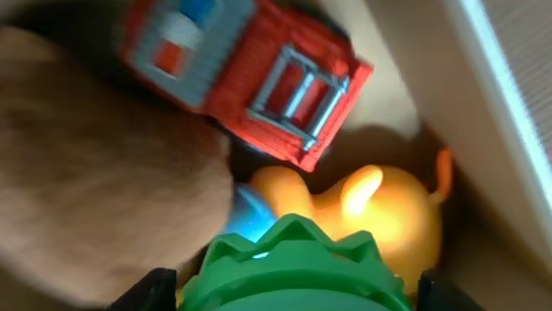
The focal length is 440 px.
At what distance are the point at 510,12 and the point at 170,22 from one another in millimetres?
166

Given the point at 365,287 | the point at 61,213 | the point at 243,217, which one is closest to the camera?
the point at 365,287

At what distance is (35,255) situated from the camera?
0.447 feet

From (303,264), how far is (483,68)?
0.079 meters

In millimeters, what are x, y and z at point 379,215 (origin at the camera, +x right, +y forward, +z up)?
(43, 185, -25)

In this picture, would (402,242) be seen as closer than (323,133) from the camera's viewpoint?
No

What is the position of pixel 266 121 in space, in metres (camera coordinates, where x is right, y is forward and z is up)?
(-0.003, 0.154, 0.012)

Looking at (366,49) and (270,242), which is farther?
(366,49)

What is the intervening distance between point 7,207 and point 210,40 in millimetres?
79

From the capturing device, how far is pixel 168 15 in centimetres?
14.0

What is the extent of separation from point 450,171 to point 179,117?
0.120 meters

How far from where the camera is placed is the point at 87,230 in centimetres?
13.4

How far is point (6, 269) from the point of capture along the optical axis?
172 millimetres

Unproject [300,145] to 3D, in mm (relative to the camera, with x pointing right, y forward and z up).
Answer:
(9, 162, 4)

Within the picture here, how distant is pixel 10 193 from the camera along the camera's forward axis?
0.132 meters

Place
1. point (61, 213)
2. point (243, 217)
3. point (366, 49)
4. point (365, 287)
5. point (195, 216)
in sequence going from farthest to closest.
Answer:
1. point (366, 49)
2. point (243, 217)
3. point (195, 216)
4. point (61, 213)
5. point (365, 287)

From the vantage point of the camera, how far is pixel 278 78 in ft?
0.493

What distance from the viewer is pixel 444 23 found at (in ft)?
0.429

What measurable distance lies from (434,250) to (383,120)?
0.067 m

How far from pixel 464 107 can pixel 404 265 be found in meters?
0.073

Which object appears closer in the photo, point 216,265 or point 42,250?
point 216,265

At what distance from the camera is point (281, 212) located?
7.05 inches

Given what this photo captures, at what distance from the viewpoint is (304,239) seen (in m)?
0.088
